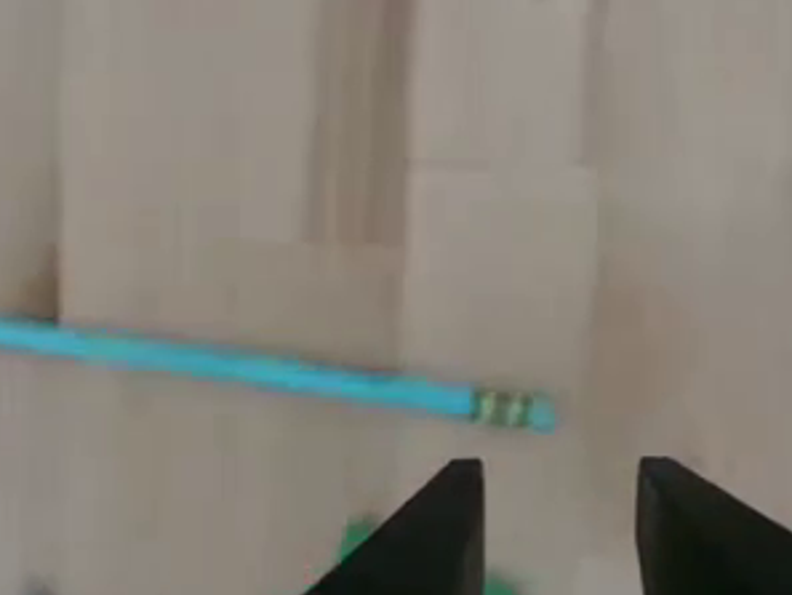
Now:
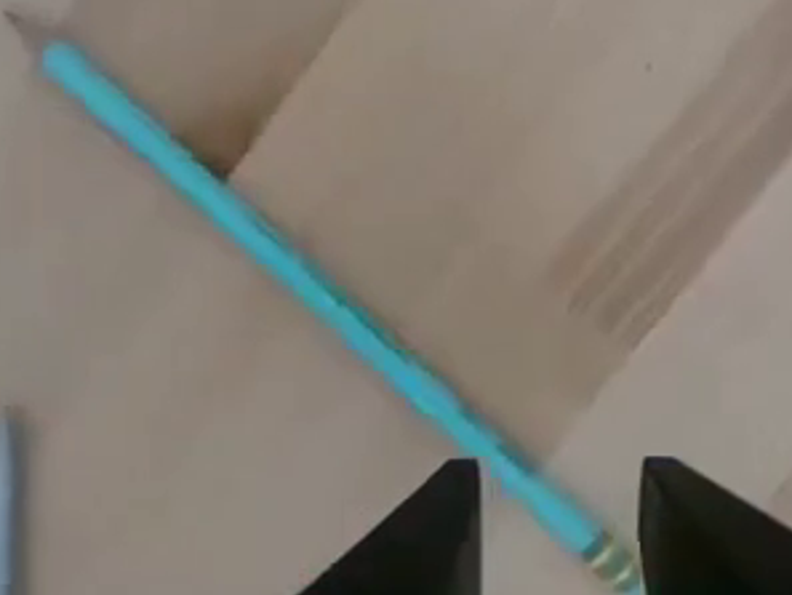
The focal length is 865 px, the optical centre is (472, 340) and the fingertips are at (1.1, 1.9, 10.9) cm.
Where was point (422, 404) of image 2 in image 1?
[280, 382]
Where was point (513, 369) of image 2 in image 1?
[329, 315]
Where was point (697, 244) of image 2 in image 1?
[394, 137]
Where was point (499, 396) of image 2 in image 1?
[333, 341]
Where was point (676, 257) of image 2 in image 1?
[387, 155]
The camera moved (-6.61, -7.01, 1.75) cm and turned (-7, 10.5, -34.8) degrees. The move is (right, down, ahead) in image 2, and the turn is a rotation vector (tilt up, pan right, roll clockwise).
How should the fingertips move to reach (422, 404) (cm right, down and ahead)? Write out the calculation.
Match in image 1: (280, 382)
Lens distortion: small
With the camera's turn undone = (280, 382) rotated by (7, -10.5, 34.8) degrees = (155, 107)
Shift in y = 107 - 404 = -297 px
Pixels from centre = 107 - 340 = -233 px
Depth = (focal length * move down - pixels from centre * move ahead) / shift = (865 * (-7.01) - (-233) * 1.75) / (-297) = (-6063.65 - (-407.75)) / (-297) = -5655.9 / (-297) = 19.0 cm
Right of the camera = (x - centre x) * depth / focal length = (422 - 472) * 19.0 / 865 = -1.1 cm
Down from the camera = (y - centre y) * depth / focal length = (404 - 340) * 19.0 / 865 = 1.4 cm
Offset = (right, down, depth) - fingertips = (-1.1, 1.4, 19.0) - (1.1, 1.9, 10.9) = (-2.2, -0.5, 8.1) cm
Between the fingers? no
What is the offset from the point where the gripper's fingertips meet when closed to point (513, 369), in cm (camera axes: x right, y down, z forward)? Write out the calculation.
Match in image 1: (329, 315)
Lens distortion: small
With the camera's turn undone = (329, 315) rotated by (7, -10.5, 34.8) degrees = (241, 80)
Shift in y = 80 - 369 = -289 px
Pixels from centre = 80 - 340 = -260 px
Depth = (focal length * move down - pixels from centre * move ahead) / shift = (865 * (-7.01) - (-260) * 1.75) / (-289) = (-6063.65 - (-455)) / (-289) = -5608.65 / (-289) = 19.4 cm
Right of the camera = (x - centre x) * depth / focal length = (513 - 472) * 19.4 / 865 = 0.9 cm
Down from the camera = (y - centre y) * depth / focal length = (369 - 340) * 19.4 / 865 = 0.7 cm
Offset = (right, down, depth) - fingertips = (0.9, 0.7, 19.4) - (1.1, 1.9, 10.9) = (-0.2, -1.2, 8.5) cm
Between the fingers? no
